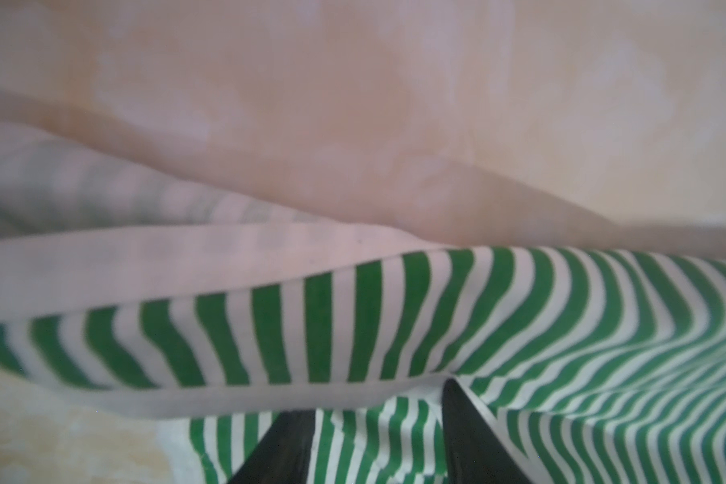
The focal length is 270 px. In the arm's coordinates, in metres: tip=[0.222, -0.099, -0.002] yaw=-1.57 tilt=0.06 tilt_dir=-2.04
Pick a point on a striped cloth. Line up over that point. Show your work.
Striped cloth: pixel (608, 355)
Spot straight below the gripper: (375, 397)
Gap right in the image ≈ 0.069 m
Gap up in the image ≈ 0.023 m
Image right, in the arm's axes = (cos(yaw), sin(yaw)) = (cos(-1.57), sin(-1.57)) = (0.001, -1.000)
Image up, in the arm's axes = (-sin(yaw), cos(yaw)) = (1.000, 0.001)
Move = gap right * image right + gap up * image up = 0.069 * (0.001, -1.000) + 0.023 * (1.000, 0.001) = (0.023, -0.069) m
Goal = tip + move = (0.222, -0.099) + (0.023, -0.069) = (0.245, -0.168) m
Distance to move = sqrt(0.023^2 + (-0.069)^2) = 0.073 m
Lined up already (within 0.02 m)? 0.073 >= 0.02, so no
